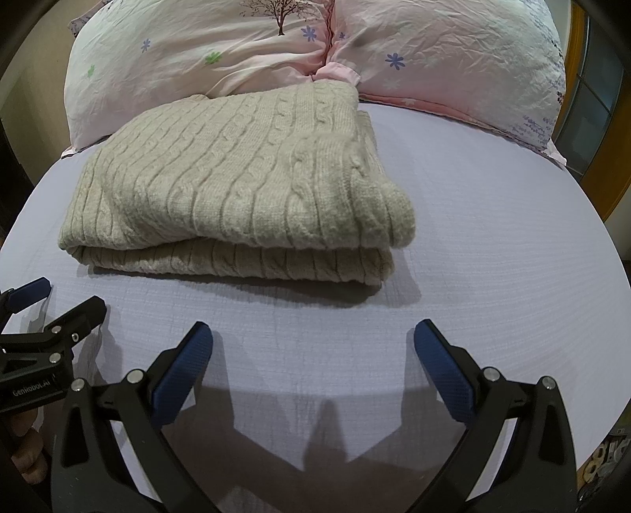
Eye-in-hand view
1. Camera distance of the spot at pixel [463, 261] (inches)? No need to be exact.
The spot at pixel [463, 261] sits about 5 inches away.
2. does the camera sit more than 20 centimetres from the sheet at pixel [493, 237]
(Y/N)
N
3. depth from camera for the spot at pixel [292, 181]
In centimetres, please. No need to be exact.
Somewhere near 9 centimetres.
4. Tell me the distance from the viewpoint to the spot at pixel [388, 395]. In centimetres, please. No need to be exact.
It's roughly 9 centimetres from the lens.
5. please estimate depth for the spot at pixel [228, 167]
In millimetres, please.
102 millimetres, roughly.
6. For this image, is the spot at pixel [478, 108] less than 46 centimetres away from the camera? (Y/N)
Y
